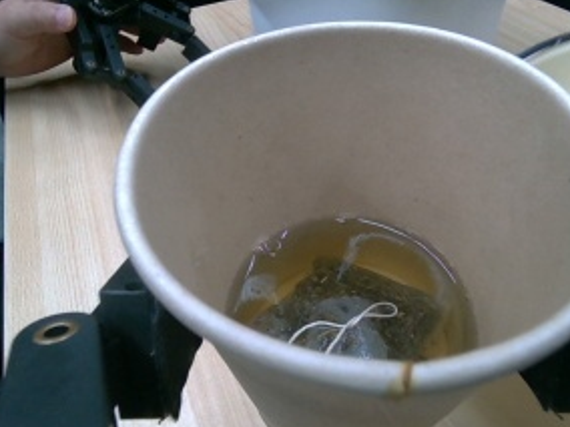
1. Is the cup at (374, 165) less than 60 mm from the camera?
No
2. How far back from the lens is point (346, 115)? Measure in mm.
106
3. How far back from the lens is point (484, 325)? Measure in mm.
95
